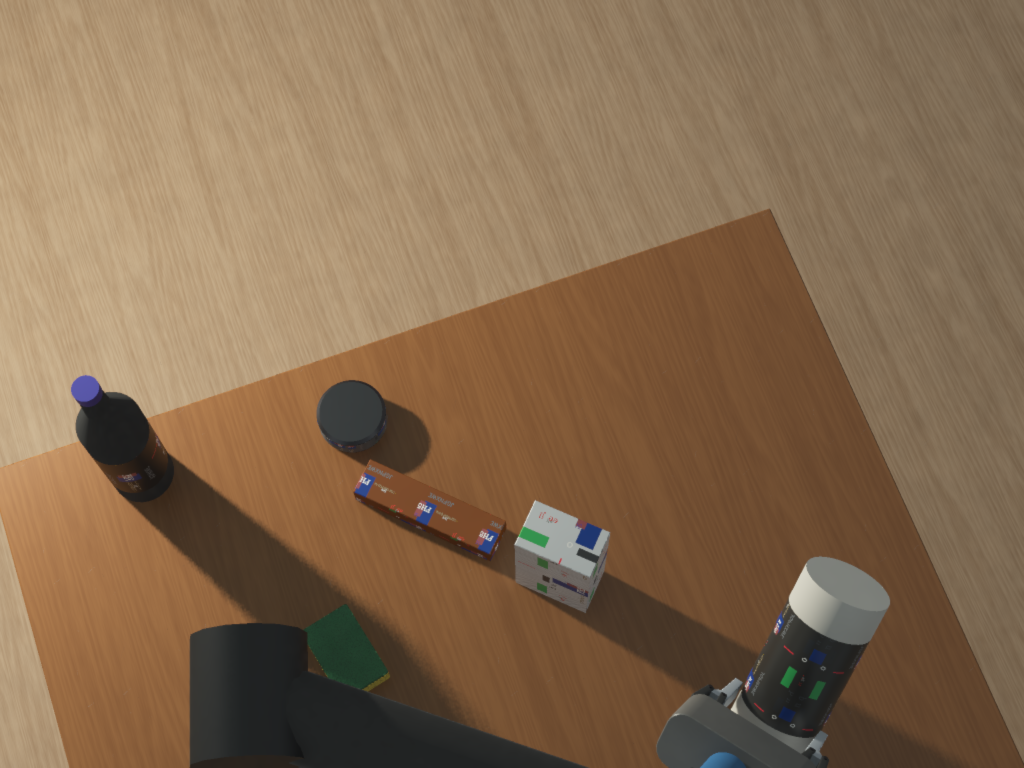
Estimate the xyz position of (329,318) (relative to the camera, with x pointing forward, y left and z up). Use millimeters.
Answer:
(3249, 336, 121)

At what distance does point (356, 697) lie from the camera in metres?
1.49

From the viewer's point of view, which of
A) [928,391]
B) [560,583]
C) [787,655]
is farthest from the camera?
[928,391]

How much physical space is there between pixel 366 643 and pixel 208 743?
604 mm

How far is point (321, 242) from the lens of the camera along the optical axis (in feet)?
10.84

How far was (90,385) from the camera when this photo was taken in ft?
6.16

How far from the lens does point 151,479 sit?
2091 millimetres

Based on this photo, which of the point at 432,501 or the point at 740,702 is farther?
the point at 432,501

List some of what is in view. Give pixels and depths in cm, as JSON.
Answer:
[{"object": "box", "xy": [560, 556], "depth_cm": 193.9}, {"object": "can", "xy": [352, 416], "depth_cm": 214.6}]

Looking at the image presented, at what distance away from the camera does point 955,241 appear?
3.29 m

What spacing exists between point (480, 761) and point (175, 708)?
0.70 metres

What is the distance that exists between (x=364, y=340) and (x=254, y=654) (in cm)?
179.2

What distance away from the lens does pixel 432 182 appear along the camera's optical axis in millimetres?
3344

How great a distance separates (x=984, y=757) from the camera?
2032 mm

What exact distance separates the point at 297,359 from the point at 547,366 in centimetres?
110.8

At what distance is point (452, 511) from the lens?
210.4 centimetres

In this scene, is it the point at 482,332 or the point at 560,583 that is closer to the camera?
the point at 560,583

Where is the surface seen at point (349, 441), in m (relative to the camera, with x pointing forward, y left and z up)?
(2.135, 0.197, -0.070)
